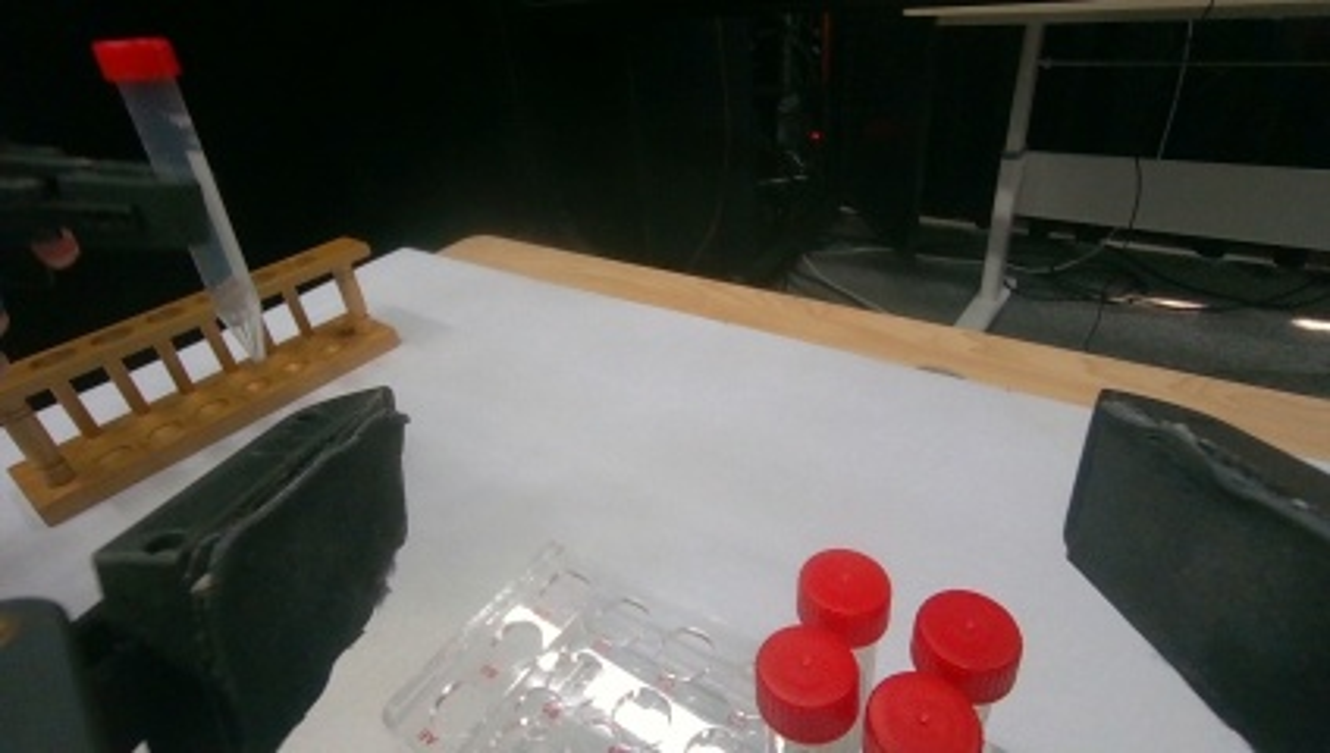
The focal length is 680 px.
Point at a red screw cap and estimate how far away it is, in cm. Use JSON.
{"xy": [804, 657], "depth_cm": 13.7}
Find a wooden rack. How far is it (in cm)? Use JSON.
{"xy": [76, 472], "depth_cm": 40.9}
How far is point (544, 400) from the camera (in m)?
0.454
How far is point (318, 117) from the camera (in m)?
1.289
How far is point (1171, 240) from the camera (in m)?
1.826
